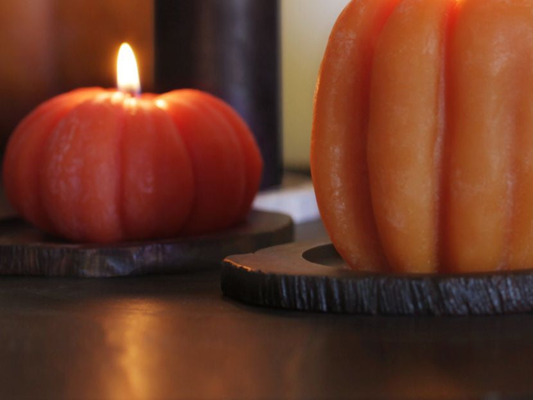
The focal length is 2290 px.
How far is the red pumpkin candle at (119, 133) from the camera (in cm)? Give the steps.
Edge pixels: (3, 159), (262, 159)
Physical size ≈ 7.7 cm
Size in the image = 262 - 3 = 259 px
Depth = focal length * physical size / size in the image = 2290 * 7.7 / 259 = 68.1 cm
